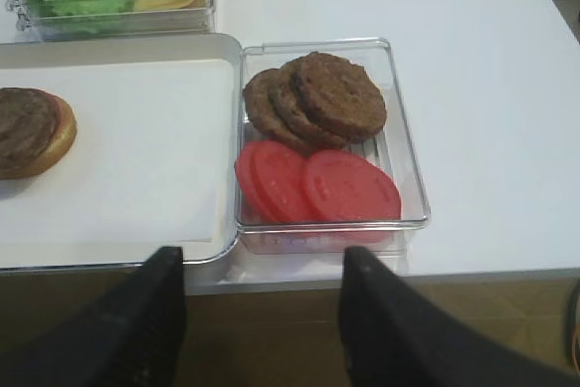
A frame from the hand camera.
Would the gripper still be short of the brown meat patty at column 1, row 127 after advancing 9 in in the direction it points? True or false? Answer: True
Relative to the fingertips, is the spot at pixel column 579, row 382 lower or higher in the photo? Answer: The spot at pixel column 579, row 382 is lower in the photo.
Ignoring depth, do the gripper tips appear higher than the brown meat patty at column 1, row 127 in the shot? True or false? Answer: False.
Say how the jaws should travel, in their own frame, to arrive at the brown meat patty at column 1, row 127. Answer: You'd move 8.5 in left, 1.5 in down and 11.4 in forward.
